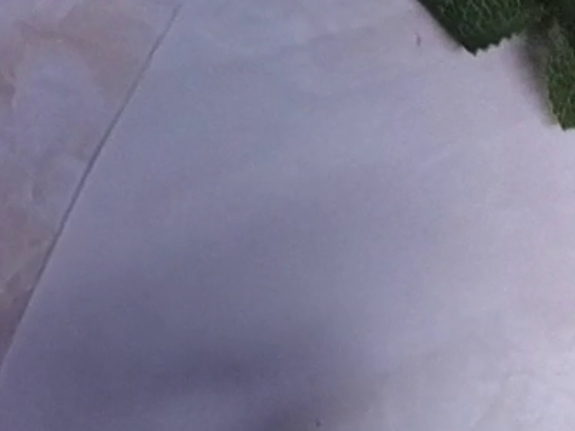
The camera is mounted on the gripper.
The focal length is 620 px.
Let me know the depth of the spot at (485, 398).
0.137 m.

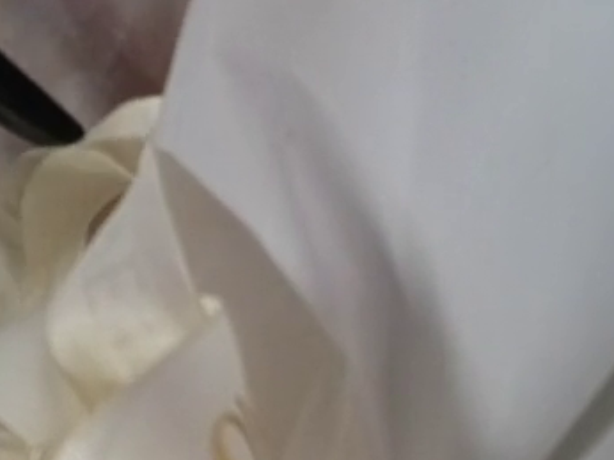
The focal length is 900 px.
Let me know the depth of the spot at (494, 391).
0.109 m.

